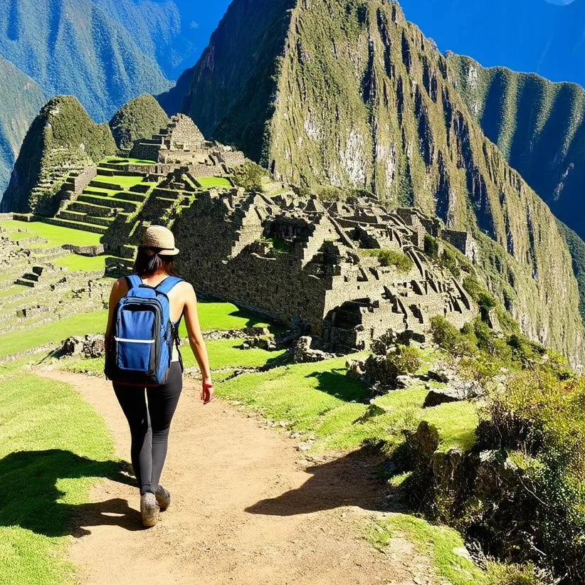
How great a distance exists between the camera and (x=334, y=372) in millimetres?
17896

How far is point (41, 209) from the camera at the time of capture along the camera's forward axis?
246 feet

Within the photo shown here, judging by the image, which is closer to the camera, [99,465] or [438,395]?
[99,465]

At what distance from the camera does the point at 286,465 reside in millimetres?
10998

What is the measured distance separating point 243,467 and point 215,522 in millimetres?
2495

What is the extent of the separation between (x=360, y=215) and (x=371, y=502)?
1974 inches

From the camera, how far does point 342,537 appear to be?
7.63 metres

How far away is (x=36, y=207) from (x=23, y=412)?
222 ft

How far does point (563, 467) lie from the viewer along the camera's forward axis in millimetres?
7664

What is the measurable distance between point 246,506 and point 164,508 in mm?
1227

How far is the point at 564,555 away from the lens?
7.30 metres

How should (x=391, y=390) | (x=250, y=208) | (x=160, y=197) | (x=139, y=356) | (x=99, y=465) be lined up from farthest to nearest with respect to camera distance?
(x=160, y=197)
(x=250, y=208)
(x=391, y=390)
(x=99, y=465)
(x=139, y=356)

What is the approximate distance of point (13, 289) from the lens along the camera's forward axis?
38.6 meters

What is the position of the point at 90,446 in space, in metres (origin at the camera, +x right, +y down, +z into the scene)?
(-3.68, 2.81, 11.28)

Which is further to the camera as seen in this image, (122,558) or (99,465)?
(99,465)

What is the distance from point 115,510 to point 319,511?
2777 mm

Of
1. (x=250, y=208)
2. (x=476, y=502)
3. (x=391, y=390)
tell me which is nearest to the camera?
(x=476, y=502)

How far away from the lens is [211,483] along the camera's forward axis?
992 centimetres

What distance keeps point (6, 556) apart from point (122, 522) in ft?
4.98

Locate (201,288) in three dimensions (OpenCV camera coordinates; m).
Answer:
(-5.78, -0.26, 38.64)

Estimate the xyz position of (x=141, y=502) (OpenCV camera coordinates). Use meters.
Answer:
(-1.87, 2.60, 7.71)

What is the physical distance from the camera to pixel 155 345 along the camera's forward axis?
6600 mm

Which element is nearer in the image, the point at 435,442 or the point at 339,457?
the point at 435,442
